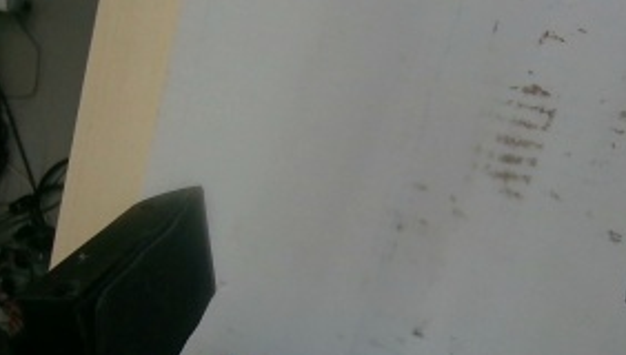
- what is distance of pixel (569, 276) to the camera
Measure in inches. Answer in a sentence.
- Relative to the camera, pixel (569, 276) sits at a depth of 11.3 inches.
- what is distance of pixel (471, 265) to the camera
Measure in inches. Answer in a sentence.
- Relative to the camera, pixel (471, 265) sits at a depth of 12.2 inches.
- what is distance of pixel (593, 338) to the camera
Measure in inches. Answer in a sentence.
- Relative to the camera, pixel (593, 338) sits at a depth of 11.2 inches.
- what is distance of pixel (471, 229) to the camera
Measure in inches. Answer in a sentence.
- Relative to the camera, pixel (471, 229) sits at a depth of 12.1 inches.
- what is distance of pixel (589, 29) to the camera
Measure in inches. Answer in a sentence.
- Relative to the camera, pixel (589, 29) sits at a depth of 10.8 inches.
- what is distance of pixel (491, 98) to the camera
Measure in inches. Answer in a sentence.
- Relative to the camera, pixel (491, 98) sits at a depth of 11.7 inches.
